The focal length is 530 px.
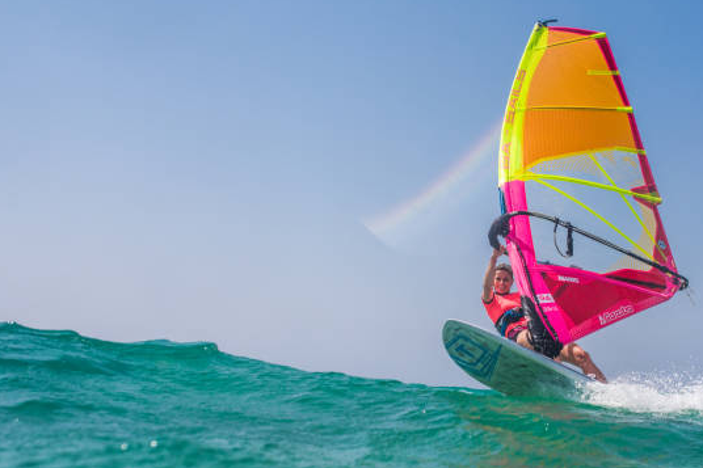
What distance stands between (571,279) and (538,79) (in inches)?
134

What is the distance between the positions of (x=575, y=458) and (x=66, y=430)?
13.8 ft

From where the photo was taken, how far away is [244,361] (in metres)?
9.69

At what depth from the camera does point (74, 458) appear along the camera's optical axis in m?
3.64

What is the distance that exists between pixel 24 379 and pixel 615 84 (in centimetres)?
974

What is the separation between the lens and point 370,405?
257 inches

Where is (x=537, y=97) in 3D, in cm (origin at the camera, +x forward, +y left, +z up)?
(882, -311, 228)

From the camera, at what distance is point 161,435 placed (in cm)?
432

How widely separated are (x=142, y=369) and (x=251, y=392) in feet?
6.86

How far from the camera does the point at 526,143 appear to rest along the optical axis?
8730 mm

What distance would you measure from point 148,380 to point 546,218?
6.18m

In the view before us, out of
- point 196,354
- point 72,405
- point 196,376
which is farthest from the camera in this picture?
point 196,354

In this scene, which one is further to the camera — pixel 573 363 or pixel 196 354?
pixel 196 354

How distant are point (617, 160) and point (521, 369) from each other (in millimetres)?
4046

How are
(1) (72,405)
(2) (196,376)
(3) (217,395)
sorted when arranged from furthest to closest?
(2) (196,376) → (3) (217,395) → (1) (72,405)

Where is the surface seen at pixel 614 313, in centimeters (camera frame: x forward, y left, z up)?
(802, -404, -123)

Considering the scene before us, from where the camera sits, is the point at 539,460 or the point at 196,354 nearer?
the point at 539,460

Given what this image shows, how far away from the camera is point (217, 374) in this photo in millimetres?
8285

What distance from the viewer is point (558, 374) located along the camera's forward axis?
6.92 metres

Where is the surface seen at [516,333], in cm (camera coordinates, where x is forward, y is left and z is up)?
(812, -255, -154)

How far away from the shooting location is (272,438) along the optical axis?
15.2ft

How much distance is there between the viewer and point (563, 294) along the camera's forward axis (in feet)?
26.1

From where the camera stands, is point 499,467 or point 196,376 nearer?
point 499,467
